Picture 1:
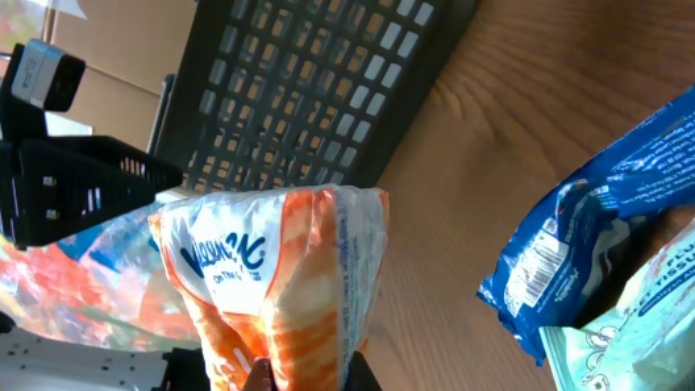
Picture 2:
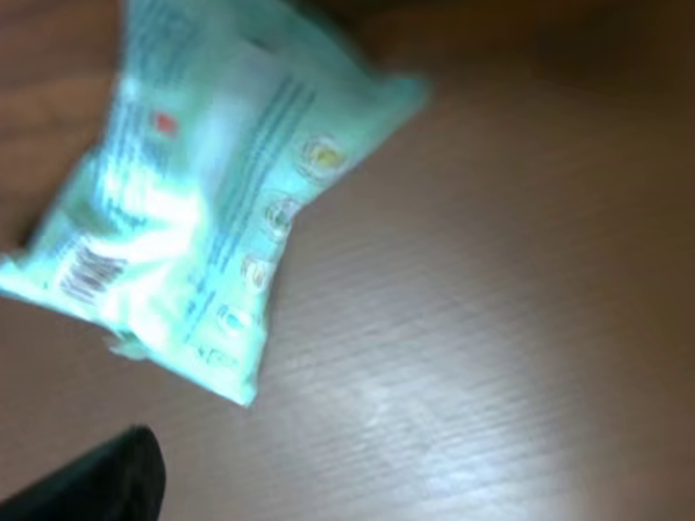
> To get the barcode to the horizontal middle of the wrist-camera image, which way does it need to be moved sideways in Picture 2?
Right.
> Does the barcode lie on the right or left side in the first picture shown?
Right.
